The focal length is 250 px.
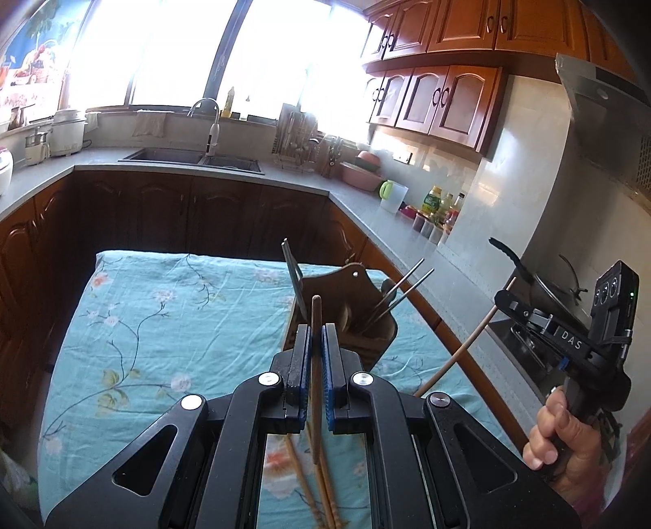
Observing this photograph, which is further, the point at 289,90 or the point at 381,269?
the point at 289,90

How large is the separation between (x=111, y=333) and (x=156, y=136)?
4.992ft

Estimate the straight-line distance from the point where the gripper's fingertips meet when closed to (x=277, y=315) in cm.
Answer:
35.8

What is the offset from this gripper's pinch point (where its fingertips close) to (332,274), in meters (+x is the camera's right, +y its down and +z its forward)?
(0.027, -0.025, 0.222)

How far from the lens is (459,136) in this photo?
2.627 ft

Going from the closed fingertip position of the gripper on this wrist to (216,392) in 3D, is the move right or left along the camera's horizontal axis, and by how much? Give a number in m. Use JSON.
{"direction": "left", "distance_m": 0.137}

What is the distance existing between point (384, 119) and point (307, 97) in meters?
0.68

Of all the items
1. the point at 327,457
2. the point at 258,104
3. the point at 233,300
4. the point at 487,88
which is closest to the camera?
the point at 327,457

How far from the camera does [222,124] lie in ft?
4.48

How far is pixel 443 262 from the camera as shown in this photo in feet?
2.92

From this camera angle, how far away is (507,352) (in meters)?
0.47

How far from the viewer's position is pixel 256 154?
153.4cm

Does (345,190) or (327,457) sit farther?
(345,190)

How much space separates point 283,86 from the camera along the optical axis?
1485 millimetres

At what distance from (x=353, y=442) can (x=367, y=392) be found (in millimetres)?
302

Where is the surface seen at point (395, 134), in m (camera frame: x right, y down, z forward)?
(0.594, -0.957, 1.564)

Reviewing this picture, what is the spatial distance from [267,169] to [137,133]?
3.189 feet

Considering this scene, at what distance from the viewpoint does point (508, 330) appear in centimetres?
55.3

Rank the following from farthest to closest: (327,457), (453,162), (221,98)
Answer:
(221,98) → (453,162) → (327,457)

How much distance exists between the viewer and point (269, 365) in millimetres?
376

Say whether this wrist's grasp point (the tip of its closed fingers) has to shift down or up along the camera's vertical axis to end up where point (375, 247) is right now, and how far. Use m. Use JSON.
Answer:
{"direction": "up", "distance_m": 0.108}

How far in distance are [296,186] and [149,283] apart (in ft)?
3.11

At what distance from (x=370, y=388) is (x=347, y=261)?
984 mm

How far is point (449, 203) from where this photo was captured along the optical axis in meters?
1.14

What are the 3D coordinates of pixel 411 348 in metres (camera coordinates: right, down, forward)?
(0.215, 0.178, 0.499)

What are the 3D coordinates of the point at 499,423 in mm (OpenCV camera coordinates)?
(409, 343, 353)

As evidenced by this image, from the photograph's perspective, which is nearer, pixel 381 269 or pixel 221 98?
pixel 381 269
